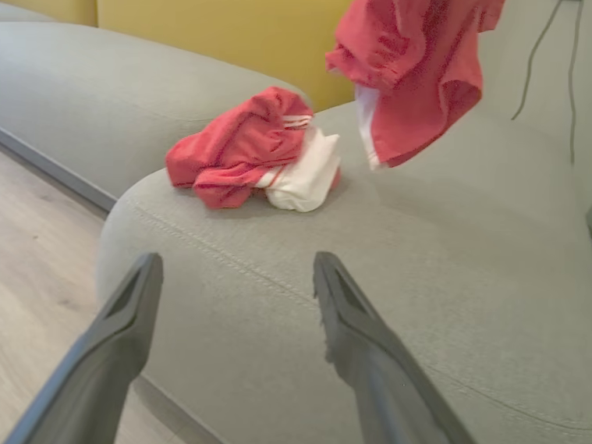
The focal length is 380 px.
distance camera point 437,322
Options: 27.2 inches | 13.2 inches
13.2 inches
How much distance lies between point 140,206 and point 188,268, point to point?
Options: 4.2 inches | 9.2 inches
4.2 inches
hey which is further back, point 140,206 or point 437,332
Options: point 437,332 | point 140,206
point 140,206
Estimate the camera's range to point 219,383.
Options: 7.1 inches | 15.6 inches | 34.4 inches
15.6 inches
Depth of point 272,363 from the viewer?
Options: 13.8 inches | 22.5 inches | 5.2 inches | 8.5 inches
13.8 inches
What's the range from the camera to point 285,373?
Options: 13.7 inches | 26.1 inches
13.7 inches
Determine whether point 188,268 is positioned at a distance of less than 20 inches from the camera.
Options: Yes | No
Yes
